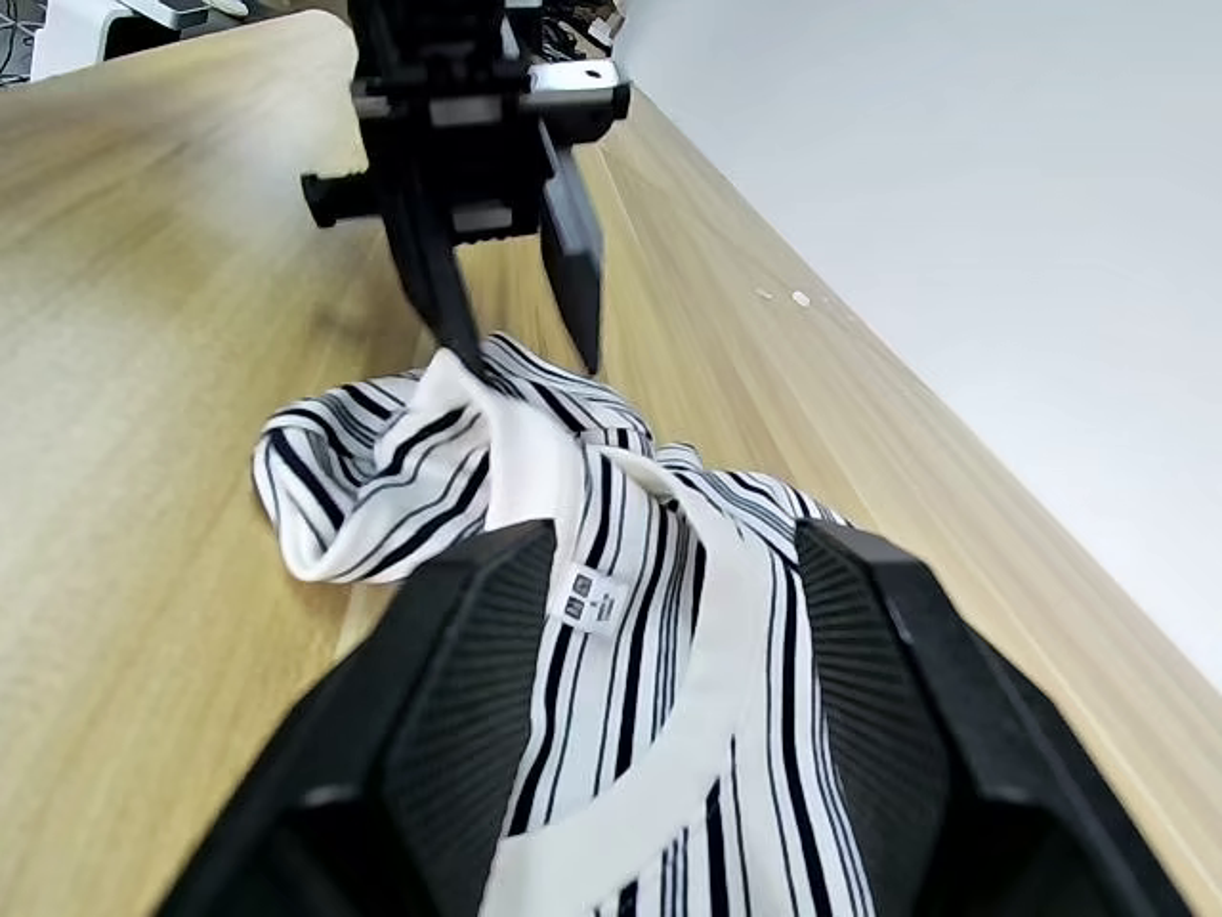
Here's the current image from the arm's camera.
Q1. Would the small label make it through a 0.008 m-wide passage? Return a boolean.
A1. false

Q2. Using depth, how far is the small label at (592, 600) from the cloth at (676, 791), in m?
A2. 0.054

